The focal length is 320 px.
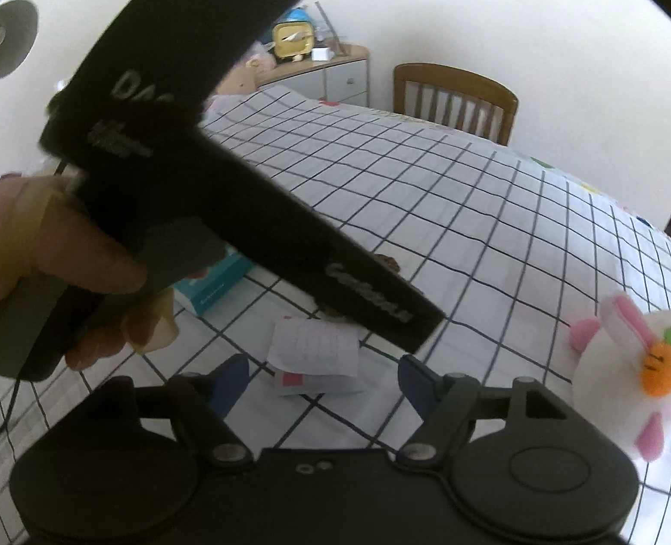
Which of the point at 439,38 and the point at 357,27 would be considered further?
the point at 357,27

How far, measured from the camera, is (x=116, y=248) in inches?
2.95

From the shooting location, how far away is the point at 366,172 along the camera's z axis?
0.341 meters

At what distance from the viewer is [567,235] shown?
0.266 meters

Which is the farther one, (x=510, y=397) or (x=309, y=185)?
(x=309, y=185)

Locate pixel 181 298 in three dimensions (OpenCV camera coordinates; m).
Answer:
(-0.102, 0.017, 0.196)

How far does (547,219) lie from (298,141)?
0.325 metres

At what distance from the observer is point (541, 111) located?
2.641 feet

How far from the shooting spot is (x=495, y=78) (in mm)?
825

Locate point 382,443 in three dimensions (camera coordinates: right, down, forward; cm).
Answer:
(2.4, 8.6, 14.4)

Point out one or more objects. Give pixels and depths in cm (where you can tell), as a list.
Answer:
- cluttered sideboard (316, 73): 80.6 cm
- folded paper slip (316, 358): 17.6 cm
- teal box (216, 280): 20.3 cm
- bunny plush (626, 379)
- scrunchie (387, 263)

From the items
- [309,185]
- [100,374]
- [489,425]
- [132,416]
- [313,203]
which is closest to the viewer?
[132,416]

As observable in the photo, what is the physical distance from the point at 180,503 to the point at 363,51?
1273 mm

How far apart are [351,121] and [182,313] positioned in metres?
0.386

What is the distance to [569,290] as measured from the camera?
215 mm

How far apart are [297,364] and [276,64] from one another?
0.969 m

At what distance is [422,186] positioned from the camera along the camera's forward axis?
320 millimetres

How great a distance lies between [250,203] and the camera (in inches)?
3.13
